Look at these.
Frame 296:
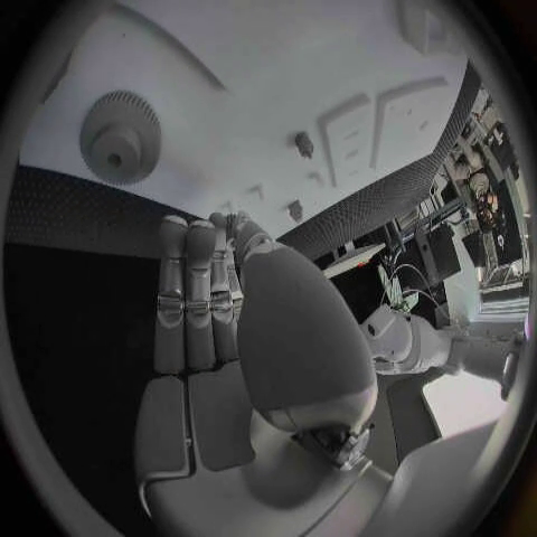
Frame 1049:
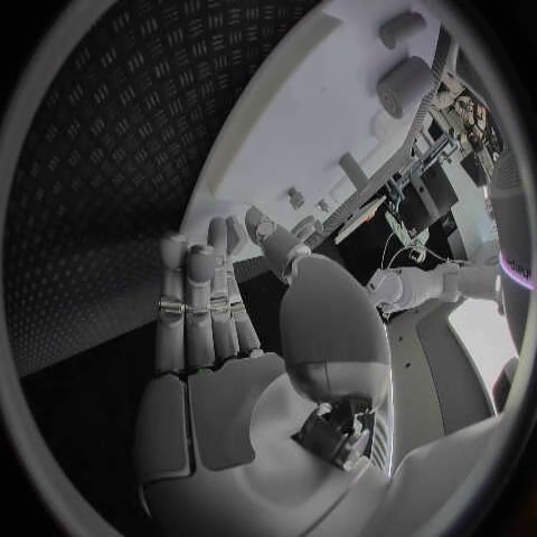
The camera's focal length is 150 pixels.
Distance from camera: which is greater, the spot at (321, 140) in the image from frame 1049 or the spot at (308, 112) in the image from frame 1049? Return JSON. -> {"value": "spot at (321, 140) in the image from frame 1049"}
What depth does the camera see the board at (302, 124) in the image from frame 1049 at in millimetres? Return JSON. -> {"value_mm": 73}
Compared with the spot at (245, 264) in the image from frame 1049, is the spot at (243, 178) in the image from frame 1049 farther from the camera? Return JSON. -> {"value": false}
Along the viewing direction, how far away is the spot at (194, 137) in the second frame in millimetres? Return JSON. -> {"value_mm": 65}
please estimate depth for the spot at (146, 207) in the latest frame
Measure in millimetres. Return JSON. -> {"value_mm": 76}
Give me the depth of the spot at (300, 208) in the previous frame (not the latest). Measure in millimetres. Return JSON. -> {"value_mm": 208}
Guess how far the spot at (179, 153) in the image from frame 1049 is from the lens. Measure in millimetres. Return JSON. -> {"value_mm": 67}
